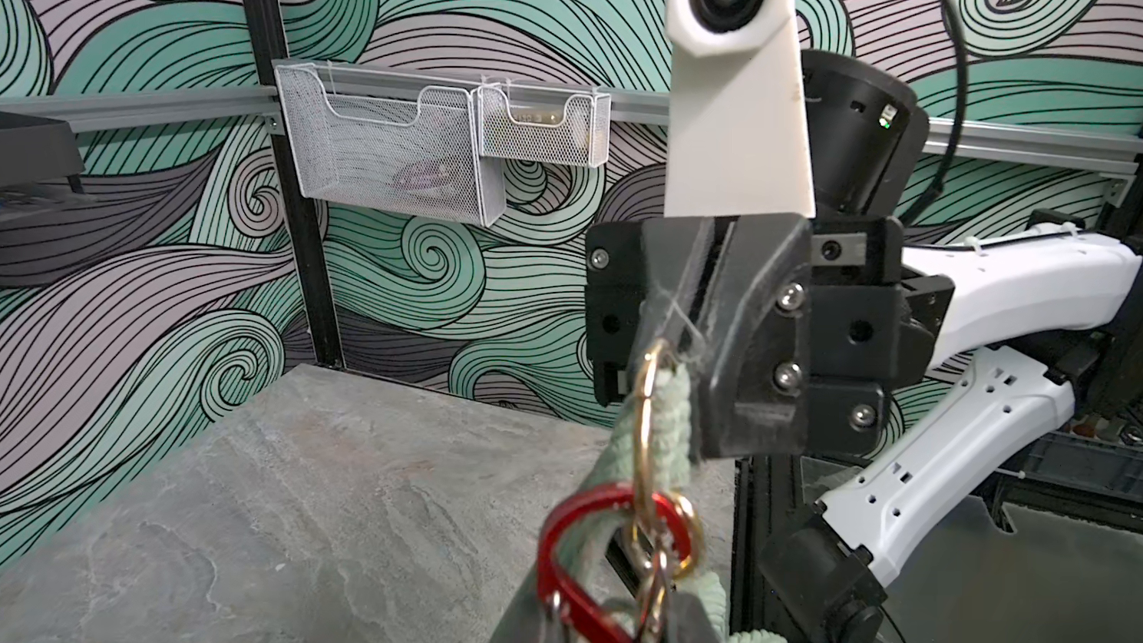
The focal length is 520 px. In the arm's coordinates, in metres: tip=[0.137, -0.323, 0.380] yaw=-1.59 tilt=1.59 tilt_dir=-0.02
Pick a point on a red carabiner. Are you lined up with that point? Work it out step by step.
Red carabiner: at (582, 577)
Where the gripper would land if it went straight down: (609, 620)
Gap right in the image ≈ -0.005 m
Gap up in the image ≈ -0.001 m
Image right, in the arm's axes = (cos(yaw), sin(yaw)) = (cos(-1.59), sin(-1.59)) = (-0.019, -1.000)
Image up, in the arm's axes = (-sin(yaw), cos(yaw)) = (1.000, -0.019)
Move = gap right * image right + gap up * image up = -0.005 * (-0.019, -1.000) + (-0.001) * (1.000, -0.019) = (-0.001, 0.005) m
Target = tip + move = (0.137, -0.323) + (-0.001, 0.005) = (0.136, -0.318) m
Length of the move = sqrt((-0.001)^2 + 0.005^2) = 0.005 m
Lined up (within 0.02 m)? 0.005 < 0.02, so yes
